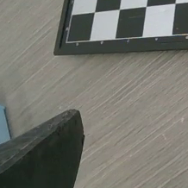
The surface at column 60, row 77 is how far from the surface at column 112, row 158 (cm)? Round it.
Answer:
About 13 cm
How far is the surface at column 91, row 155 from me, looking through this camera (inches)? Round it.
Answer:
About 17 in
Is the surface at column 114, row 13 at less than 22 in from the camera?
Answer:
Yes
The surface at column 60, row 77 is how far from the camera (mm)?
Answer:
About 486 mm
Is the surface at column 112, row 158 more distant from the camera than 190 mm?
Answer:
Yes
